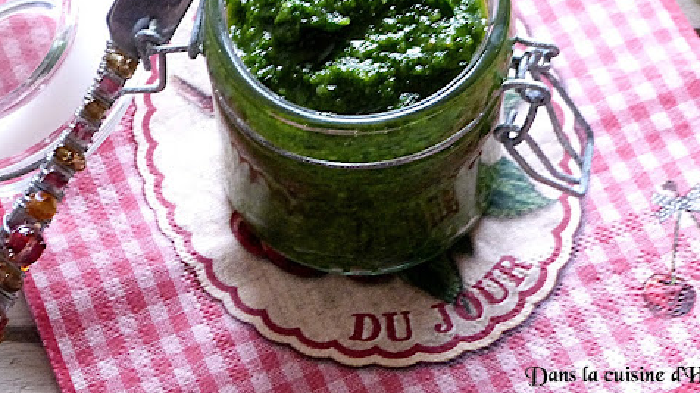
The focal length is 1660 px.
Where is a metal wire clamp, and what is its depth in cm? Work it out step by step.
Pixel: (525, 112)
Edge pixels: (516, 37), (568, 193)
Size in pixels = √((568 − 516)² + (193 − 37)²) = 164 px
True size ≈ 3.8 cm
Depth = focal length × true size ÷ size in pixels = 1660 × 3.8 ÷ 164 = 38.5 cm
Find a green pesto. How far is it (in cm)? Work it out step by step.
Pixel: (356, 11)
Edge pixels: (230, 11), (483, 11)
Size in pixels = 483 − 230 = 253 px
True size ≈ 5.3 cm
Depth = focal length × true size ÷ size in pixels = 1660 × 5.3 ÷ 253 = 34.8 cm
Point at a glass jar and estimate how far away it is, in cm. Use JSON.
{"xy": [358, 156], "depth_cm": 34.5}
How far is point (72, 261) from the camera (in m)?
0.390
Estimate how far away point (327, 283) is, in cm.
38.7
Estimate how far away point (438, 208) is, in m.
0.370
